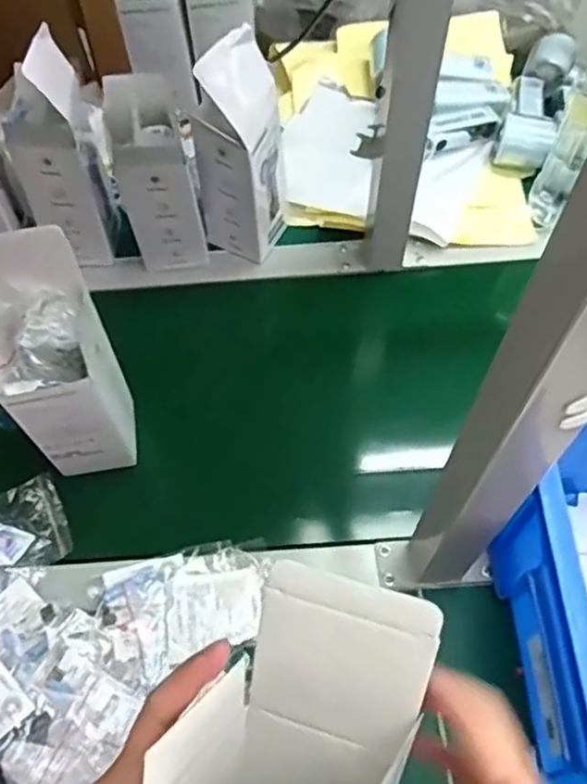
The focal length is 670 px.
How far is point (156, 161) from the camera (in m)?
0.641
